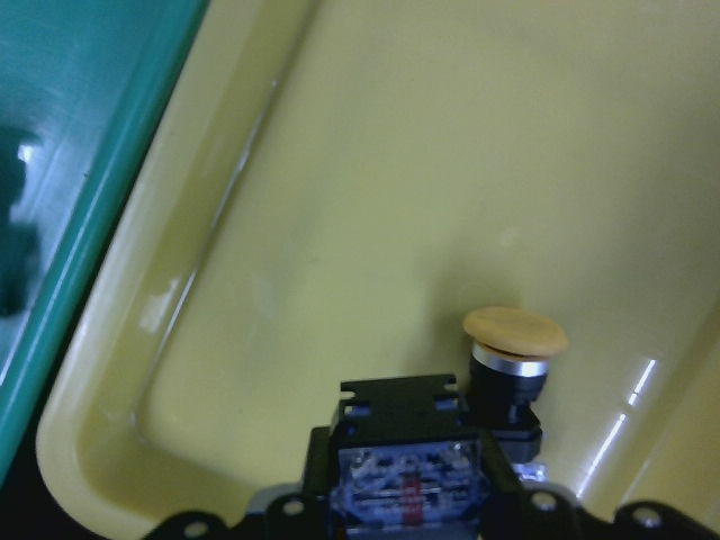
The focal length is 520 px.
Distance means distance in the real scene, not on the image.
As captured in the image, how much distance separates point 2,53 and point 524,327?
21.5 cm

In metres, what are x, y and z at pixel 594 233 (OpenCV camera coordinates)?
(0.096, -0.015, 0.216)

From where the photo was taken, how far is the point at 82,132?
0.193 metres

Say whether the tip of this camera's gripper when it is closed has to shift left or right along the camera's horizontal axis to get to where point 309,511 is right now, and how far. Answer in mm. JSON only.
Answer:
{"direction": "left", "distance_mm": 23}

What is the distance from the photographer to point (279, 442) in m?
0.222

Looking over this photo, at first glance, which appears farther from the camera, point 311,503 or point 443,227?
point 443,227

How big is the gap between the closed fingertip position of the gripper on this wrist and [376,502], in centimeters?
3.2

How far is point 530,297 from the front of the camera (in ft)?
0.719

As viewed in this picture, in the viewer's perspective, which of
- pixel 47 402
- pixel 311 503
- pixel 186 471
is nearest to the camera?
pixel 311 503

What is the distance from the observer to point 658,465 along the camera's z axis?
0.755ft

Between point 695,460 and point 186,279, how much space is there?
22.4cm

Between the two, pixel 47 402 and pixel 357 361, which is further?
pixel 357 361

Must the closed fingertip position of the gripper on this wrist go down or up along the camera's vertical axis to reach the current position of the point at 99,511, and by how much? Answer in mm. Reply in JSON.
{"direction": "down", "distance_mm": 32}

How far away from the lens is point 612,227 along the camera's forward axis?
216 mm

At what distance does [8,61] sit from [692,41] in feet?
0.849

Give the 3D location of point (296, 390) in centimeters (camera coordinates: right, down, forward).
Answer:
(-2.8, 5.0, 21.8)

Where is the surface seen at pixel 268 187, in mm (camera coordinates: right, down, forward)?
(-36, -32, 202)

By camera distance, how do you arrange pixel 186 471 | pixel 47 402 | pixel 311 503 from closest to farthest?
pixel 311 503 < pixel 47 402 < pixel 186 471

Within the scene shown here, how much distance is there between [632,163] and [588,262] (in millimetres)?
43

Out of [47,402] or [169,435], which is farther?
[169,435]

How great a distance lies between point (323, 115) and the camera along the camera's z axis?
0.199 metres

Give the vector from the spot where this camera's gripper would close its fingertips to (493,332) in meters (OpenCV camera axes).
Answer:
(0.037, -0.035, 0.033)

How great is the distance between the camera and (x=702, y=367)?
8.94 inches

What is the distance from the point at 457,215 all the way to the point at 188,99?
0.108 meters

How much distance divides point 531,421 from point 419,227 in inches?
3.44

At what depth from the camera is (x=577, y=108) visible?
0.206m

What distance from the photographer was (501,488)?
11.9cm
